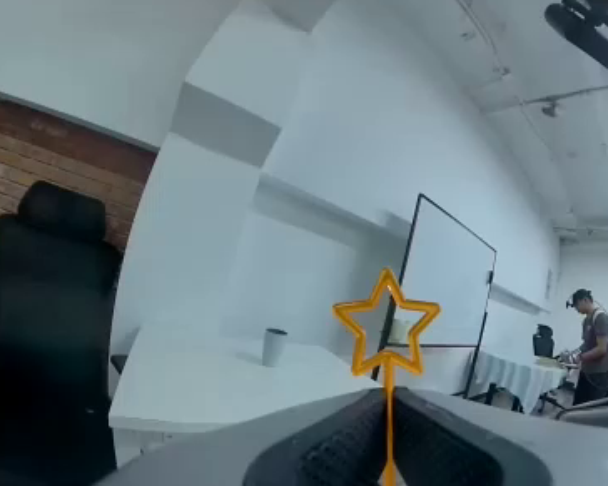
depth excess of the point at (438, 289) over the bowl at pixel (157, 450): not in the image
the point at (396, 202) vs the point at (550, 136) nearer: the point at (396, 202)
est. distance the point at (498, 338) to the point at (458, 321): 152 centimeters
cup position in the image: (278, 344)
